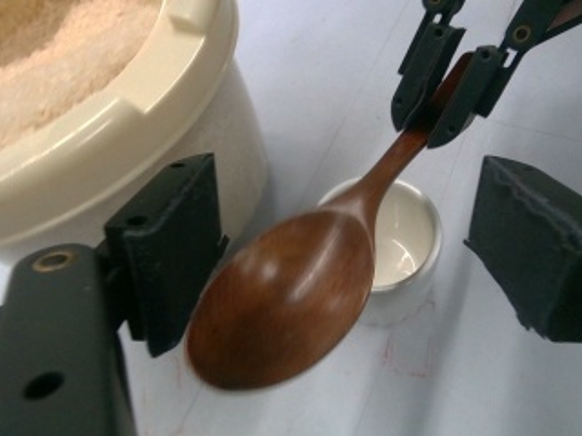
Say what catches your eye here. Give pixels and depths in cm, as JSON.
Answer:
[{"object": "small white cup", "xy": [399, 240], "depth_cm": 23.4}]

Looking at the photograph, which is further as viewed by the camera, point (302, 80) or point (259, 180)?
point (302, 80)

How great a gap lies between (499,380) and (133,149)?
209mm

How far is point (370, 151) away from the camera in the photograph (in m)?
0.293

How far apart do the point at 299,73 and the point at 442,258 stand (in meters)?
0.208

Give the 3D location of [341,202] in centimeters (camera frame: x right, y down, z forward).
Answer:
(1.7, -0.5, 13.3)

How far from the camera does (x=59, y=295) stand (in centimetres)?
7.0

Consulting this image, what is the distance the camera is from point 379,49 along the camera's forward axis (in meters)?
0.343

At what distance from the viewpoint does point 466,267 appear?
235 mm

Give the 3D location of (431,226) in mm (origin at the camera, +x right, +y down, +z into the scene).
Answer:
(67, 4, 182)

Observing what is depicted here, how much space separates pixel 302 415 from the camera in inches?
8.62

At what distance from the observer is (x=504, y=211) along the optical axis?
0.093 metres

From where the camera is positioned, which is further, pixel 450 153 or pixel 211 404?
pixel 450 153

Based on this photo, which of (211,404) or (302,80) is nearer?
(211,404)

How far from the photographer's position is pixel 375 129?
0.301m

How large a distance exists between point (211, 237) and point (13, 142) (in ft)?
0.301

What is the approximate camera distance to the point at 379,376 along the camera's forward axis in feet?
0.715

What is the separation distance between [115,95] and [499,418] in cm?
22.9
